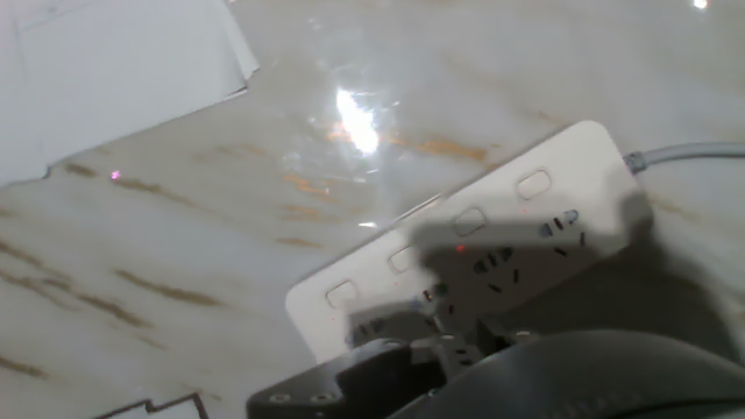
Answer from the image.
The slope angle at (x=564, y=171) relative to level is 1 deg.
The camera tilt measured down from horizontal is 85 deg.
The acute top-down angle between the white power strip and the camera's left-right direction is 28 deg.
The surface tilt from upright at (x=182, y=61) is 89 deg.
